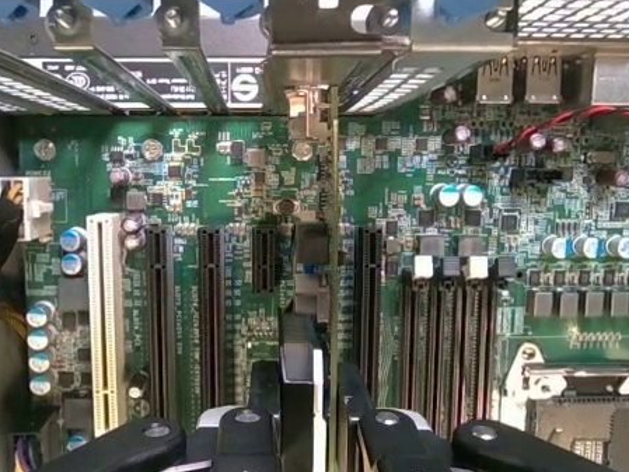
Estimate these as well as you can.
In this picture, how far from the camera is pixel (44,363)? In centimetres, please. 20.7cm.
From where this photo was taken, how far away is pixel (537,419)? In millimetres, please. 234mm.
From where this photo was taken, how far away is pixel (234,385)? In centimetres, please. 22.1cm.
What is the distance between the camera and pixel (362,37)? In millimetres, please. 107mm.
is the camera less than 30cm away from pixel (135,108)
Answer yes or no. Yes.
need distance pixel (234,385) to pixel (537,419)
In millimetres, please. 125mm.
